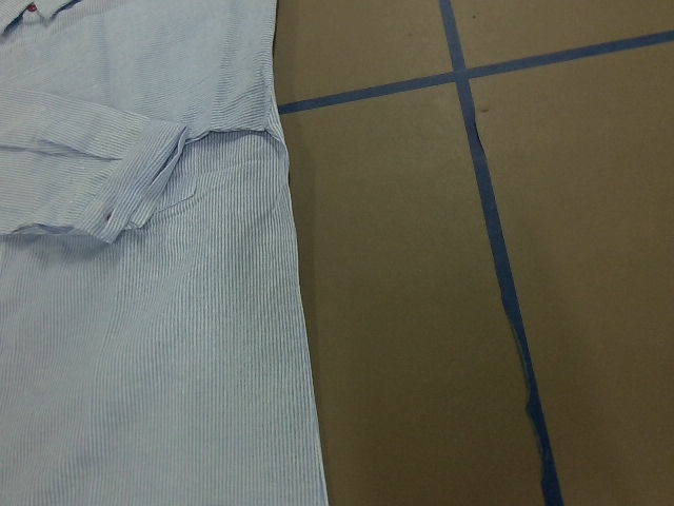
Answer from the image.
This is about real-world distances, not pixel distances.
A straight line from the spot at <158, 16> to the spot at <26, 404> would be 14 inches long.
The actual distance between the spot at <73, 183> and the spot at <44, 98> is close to 4 inches.
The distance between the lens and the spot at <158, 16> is 19 inches.
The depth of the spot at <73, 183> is 16 inches.
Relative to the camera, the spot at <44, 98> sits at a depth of 18 inches.
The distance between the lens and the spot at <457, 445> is 12 inches.
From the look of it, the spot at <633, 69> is 14 inches from the camera.
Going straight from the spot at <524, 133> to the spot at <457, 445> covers 9 inches.
